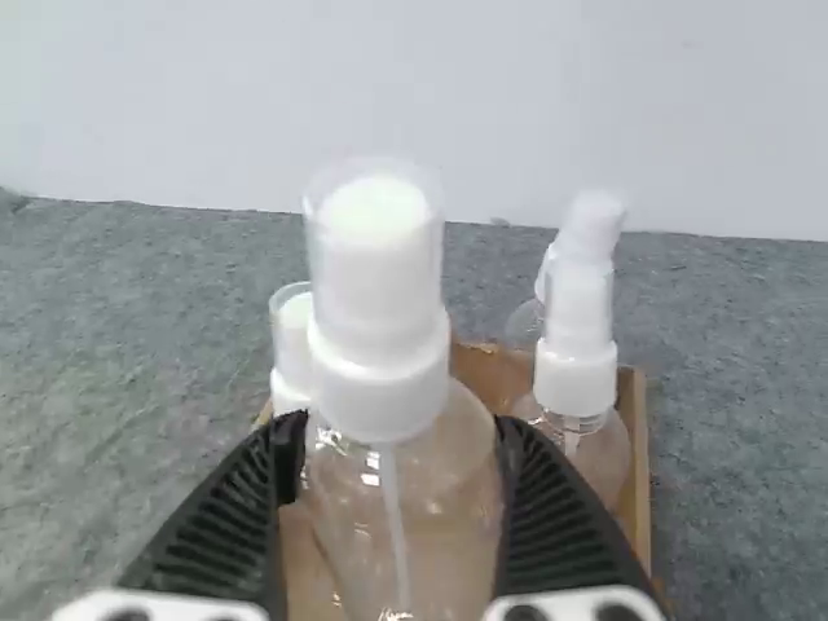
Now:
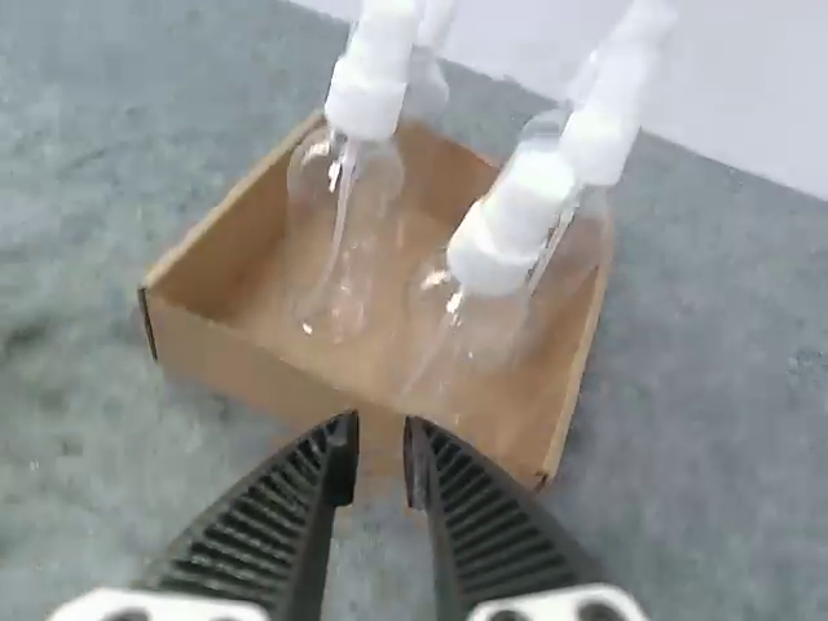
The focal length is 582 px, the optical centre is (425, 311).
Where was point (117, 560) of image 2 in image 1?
out of view
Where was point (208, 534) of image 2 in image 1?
on the gripper
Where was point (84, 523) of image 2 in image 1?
out of view
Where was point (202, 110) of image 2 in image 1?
[203, 360]
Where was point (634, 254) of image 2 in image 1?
[673, 384]
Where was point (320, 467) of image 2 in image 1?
on the gripper
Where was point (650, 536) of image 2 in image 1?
out of view
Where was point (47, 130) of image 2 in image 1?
[60, 427]
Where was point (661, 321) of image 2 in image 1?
[725, 462]
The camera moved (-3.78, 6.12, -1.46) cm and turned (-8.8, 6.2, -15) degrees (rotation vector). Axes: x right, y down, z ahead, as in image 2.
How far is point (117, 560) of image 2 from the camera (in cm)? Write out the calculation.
In image 1: out of view, so can't triangulate
Depth ≈ 21.3 cm
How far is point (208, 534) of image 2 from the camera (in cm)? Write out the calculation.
In image 1: it moves with the camera, so can't triangulate
Depth ≈ 8.9 cm
